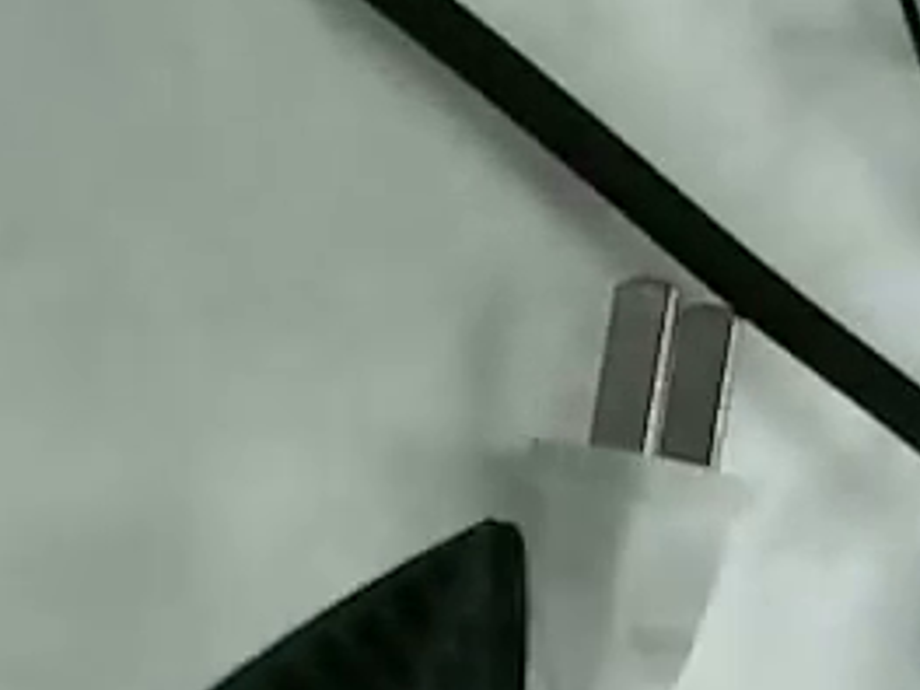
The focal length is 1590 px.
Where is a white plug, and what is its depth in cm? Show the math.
Location: (631, 520)
Edges: (533, 583), (715, 583)
Size in the image = 715 − 533 = 182 px
Real size ≈ 1.5 cm
Depth = focal length × real size / size in the image = 1590 × 1.5 / 182 = 13.1 cm
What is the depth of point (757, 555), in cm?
15.7
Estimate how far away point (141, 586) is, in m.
0.15
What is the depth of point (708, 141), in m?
0.16
